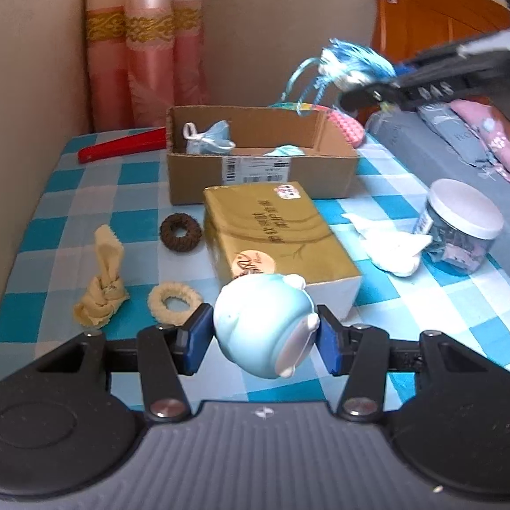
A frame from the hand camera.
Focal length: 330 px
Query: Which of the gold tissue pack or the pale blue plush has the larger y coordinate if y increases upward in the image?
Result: The gold tissue pack
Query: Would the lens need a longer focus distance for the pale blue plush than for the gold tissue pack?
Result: No
